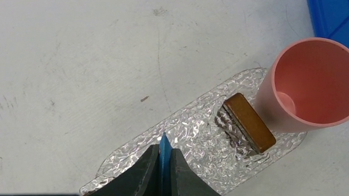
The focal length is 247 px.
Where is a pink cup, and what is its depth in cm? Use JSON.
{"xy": [315, 84], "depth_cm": 25.4}
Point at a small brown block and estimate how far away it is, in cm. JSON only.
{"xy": [249, 123], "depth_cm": 22.5}
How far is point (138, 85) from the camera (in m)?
0.327
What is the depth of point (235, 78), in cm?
32.0
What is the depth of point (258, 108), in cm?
26.6
